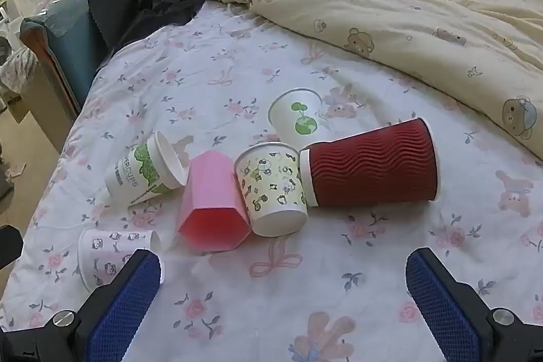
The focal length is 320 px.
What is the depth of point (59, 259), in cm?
30.0
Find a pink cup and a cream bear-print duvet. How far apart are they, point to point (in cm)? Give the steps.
Pink cup: pixel (213, 208), depth ≈ 26.8 cm
Cream bear-print duvet: pixel (501, 28), depth ≈ 43.8 cm
Gap across the image ≈ 54.3 cm
Depth gap = 43.8 - 26.8 = 17.0 cm
Total distance = √(gap across the image² + depth gap²) = √(54.3² + 17.0²) = 56.9 cm
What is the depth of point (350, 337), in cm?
22.7
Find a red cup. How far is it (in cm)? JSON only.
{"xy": [373, 164], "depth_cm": 28.0}
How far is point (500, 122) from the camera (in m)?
0.336
